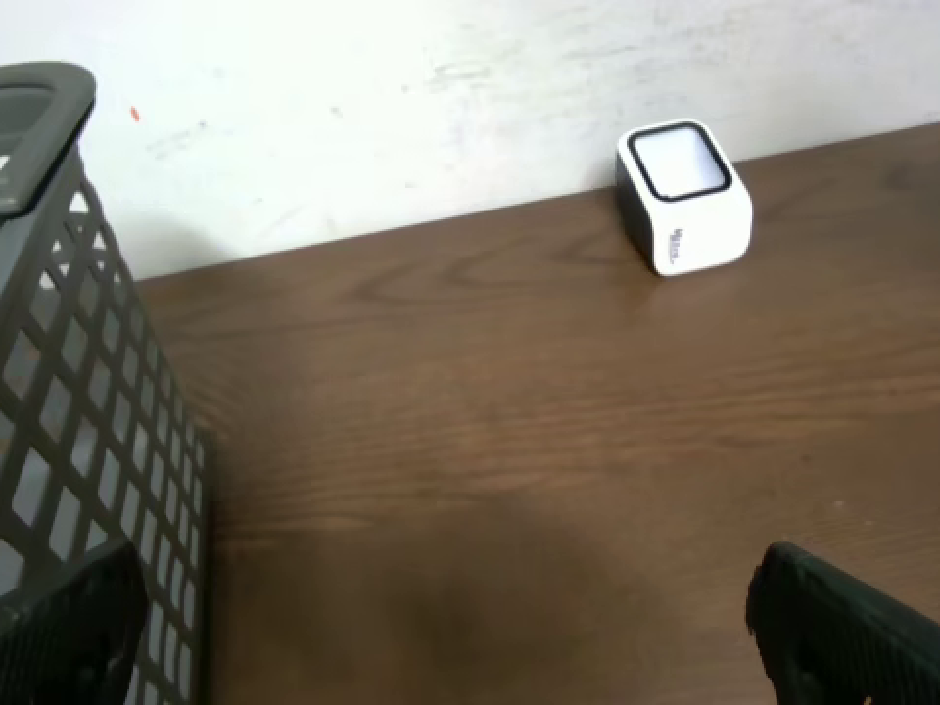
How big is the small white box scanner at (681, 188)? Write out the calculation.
Real size: about 13.5 cm
Edges: (666, 124), (700, 269)
Apparent size = sqrt((700 - 666)^2 + (269 - 124)^2) = 149 px
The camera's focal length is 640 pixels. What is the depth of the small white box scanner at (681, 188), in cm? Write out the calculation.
Depth = focal length * real size / apparent size = 640 * 13.5 / 149 = 58.0 cm
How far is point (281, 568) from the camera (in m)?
0.410
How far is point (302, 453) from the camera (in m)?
0.476
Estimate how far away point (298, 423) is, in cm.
49.7
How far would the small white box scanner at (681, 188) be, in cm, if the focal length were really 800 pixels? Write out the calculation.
Depth = focal length * real size / apparent size = 800 * 13.5 / 149 = 72.5 cm
